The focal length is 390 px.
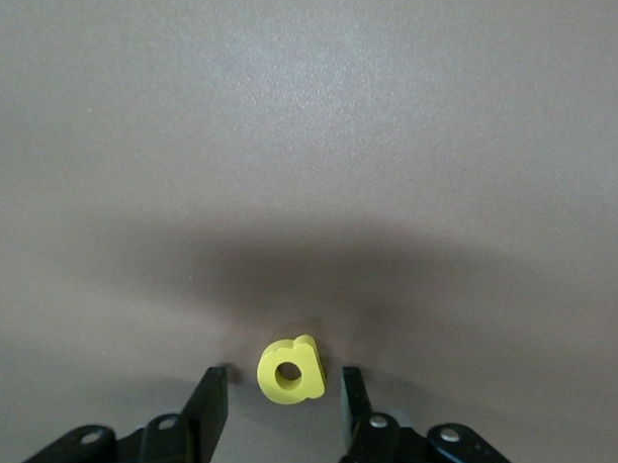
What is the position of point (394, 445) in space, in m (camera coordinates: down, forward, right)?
(0.058, 0.104, 0.023)

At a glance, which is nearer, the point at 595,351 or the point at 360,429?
the point at 360,429

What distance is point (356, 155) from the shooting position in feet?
0.473

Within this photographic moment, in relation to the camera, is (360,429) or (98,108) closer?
(360,429)

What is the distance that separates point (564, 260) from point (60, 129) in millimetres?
196

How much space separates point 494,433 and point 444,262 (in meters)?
0.078

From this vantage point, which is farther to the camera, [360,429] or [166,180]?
[166,180]

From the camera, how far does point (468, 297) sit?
152 millimetres

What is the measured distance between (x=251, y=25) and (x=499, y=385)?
0.552ft

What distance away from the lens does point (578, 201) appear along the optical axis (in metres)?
0.146

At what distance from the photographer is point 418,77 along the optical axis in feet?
0.459

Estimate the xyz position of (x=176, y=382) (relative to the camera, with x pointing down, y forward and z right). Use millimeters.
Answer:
(62, 160, -55)

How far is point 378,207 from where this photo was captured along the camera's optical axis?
5.80 inches

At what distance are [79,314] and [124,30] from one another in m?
0.109

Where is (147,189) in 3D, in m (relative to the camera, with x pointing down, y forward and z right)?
(-0.016, 0.147, -0.061)

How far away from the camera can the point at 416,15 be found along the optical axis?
0.448ft

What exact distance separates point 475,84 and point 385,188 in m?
0.048

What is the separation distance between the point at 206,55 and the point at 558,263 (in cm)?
15.2

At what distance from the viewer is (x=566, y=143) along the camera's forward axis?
14.3 centimetres

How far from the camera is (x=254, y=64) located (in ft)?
0.458

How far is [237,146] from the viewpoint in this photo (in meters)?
0.144
